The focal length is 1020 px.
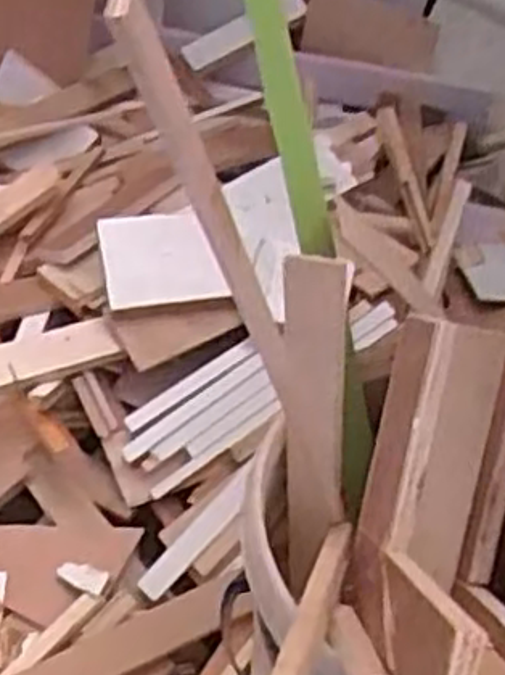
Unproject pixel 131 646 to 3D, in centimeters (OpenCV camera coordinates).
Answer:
(-11.0, 28.1, 89.6)

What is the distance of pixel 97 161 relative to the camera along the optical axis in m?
1.350

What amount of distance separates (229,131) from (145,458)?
0.520 meters

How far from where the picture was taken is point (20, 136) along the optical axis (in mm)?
1360

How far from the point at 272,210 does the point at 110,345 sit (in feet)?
0.802

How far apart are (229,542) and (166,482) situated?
0.283 feet

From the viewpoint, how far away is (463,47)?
143.6 cm

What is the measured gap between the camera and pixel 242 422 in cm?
100.2

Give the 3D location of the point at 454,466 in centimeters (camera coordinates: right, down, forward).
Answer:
(12.9, 8.4, 65.5)

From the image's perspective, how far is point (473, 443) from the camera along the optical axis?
25.75 inches

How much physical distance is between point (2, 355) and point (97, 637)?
0.953 ft

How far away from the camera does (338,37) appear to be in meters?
1.522

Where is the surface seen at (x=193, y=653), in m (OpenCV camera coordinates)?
(-0.054, 0.289, 0.905)

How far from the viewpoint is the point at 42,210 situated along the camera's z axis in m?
1.213

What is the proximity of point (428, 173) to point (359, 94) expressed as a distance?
187mm

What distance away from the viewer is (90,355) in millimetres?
1008

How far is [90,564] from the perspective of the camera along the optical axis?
37.89 inches
